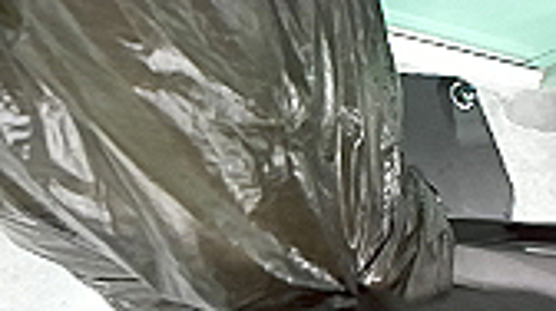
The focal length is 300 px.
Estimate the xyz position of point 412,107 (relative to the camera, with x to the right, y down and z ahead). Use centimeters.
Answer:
(24.6, -8.8, 55.1)

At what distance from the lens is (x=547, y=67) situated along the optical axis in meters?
0.959

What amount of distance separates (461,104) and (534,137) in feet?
2.050

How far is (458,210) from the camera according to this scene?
509 millimetres

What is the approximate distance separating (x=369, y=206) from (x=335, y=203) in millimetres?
17

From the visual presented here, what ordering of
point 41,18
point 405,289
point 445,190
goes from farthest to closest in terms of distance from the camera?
point 445,190
point 405,289
point 41,18

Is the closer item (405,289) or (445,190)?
(405,289)

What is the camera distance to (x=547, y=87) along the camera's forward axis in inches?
38.15

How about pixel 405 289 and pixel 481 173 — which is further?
pixel 481 173

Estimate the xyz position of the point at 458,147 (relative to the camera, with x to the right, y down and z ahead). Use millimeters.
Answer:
(328, -15, 545)

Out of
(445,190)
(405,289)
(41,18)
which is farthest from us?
(445,190)

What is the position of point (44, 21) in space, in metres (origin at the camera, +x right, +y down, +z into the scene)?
(-0.065, -0.037, 0.083)

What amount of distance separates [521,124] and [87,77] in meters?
1.206

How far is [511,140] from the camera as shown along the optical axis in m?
0.954

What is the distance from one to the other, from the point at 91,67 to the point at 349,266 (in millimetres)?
116

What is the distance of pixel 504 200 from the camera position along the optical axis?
53.0 centimetres

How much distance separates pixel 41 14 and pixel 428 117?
581 millimetres

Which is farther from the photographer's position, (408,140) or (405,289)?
(408,140)

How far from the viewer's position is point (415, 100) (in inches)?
21.90

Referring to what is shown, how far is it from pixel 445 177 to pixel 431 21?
1.869ft

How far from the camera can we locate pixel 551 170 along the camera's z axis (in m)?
0.958

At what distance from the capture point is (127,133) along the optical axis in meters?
0.091

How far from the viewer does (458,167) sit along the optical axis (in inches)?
20.99
